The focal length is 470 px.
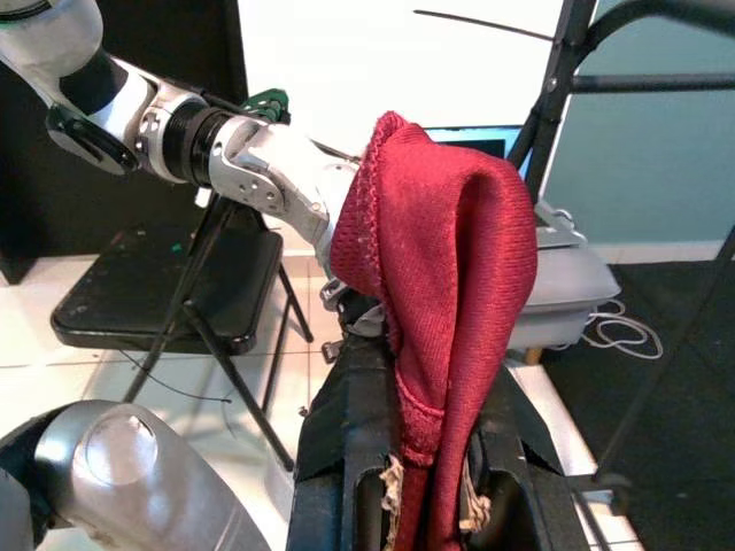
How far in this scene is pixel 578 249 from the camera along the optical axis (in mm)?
985

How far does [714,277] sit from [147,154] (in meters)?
0.71

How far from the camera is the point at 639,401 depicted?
765mm

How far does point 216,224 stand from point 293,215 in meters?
0.51

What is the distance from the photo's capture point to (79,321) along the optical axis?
2.813 feet

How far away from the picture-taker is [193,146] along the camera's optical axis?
1.008ft

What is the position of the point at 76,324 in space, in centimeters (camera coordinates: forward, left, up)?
(85.6, 53.5, -10.1)

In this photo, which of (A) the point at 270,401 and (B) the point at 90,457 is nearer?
(B) the point at 90,457

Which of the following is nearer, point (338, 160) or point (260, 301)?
point (338, 160)

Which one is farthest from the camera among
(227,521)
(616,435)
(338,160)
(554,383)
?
(554,383)

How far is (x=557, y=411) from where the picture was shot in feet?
3.37

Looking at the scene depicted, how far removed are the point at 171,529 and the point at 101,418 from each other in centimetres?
9.7

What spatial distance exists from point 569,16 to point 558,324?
68.6 centimetres

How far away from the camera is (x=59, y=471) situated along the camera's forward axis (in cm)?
32.1

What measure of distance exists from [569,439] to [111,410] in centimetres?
92.5

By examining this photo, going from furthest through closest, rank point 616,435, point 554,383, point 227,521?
point 554,383 > point 616,435 > point 227,521

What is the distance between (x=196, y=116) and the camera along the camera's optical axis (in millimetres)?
313

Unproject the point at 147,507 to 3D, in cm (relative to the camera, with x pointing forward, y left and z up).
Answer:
(33.0, 15.6, -17.0)

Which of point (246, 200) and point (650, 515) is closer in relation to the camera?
point (246, 200)

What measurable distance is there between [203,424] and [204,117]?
847 mm

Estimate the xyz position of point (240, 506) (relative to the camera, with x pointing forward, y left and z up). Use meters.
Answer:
(0.424, 0.115, -0.217)

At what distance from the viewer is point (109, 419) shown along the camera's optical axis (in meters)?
0.34

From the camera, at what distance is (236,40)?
1.02m
